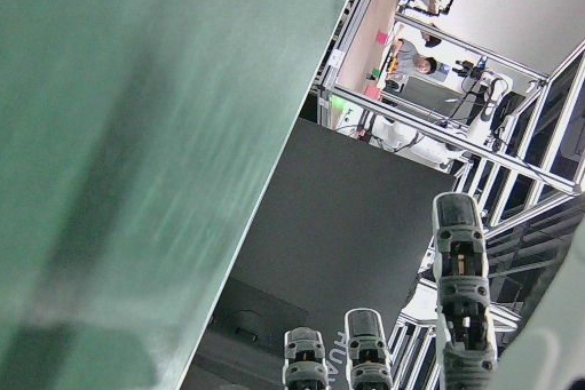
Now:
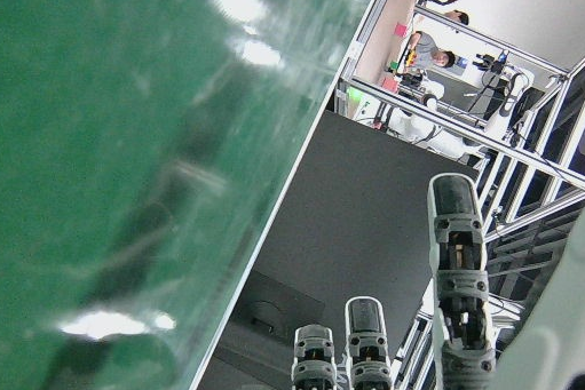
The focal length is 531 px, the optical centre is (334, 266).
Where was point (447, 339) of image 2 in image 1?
moved
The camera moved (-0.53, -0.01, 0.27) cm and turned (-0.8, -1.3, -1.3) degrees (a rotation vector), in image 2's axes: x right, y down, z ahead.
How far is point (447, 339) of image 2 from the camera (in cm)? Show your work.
Same point in image 1: it moved, so can't triangulate
Depth ~ 16.7 cm
